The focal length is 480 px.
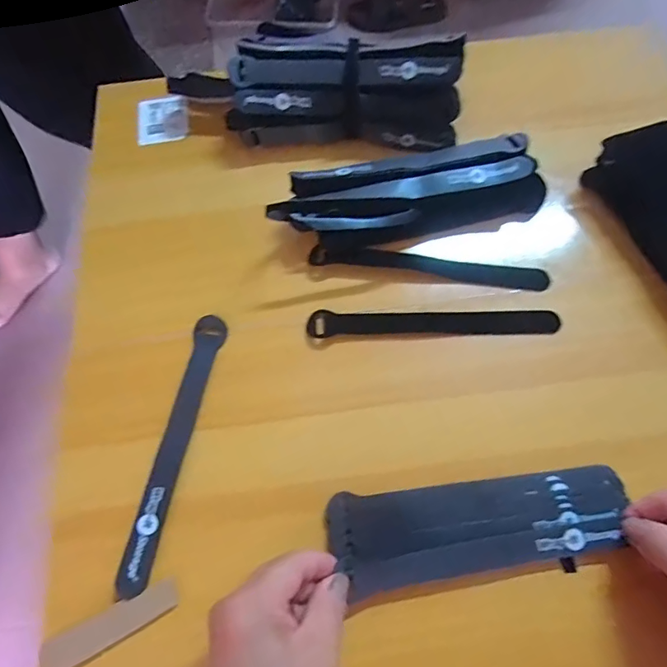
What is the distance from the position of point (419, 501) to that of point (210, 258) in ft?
0.922

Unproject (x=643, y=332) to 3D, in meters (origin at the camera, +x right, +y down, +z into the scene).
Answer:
(0.241, -0.001, 0.371)

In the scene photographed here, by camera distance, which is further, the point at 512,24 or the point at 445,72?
the point at 512,24

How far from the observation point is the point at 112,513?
34.8cm

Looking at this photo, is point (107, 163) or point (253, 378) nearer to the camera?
point (253, 378)

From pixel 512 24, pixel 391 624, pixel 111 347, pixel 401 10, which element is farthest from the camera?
pixel 512 24

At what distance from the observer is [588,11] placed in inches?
52.74

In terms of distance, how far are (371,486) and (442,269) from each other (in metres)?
0.187

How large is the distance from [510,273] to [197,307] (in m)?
0.275

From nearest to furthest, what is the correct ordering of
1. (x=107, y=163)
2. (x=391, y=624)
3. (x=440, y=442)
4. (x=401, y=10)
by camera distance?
(x=391, y=624)
(x=440, y=442)
(x=107, y=163)
(x=401, y=10)

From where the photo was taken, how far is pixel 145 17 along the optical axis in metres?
1.389

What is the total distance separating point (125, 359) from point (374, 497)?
0.746 ft

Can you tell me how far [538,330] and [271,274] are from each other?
22.1 centimetres

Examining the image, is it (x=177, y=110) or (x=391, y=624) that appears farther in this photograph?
(x=177, y=110)

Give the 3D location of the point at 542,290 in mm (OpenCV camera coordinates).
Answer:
(170, -35, 390)

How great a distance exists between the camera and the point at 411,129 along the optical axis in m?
0.433

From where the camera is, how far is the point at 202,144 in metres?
0.453

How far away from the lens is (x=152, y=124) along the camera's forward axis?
0.472 meters

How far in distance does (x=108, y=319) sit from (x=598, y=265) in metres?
0.408

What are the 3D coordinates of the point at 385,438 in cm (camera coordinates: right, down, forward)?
(3.8, 7.7, 35.2)

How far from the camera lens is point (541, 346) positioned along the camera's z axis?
372mm

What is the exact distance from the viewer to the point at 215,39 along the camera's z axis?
1184 millimetres

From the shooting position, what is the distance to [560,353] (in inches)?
14.62
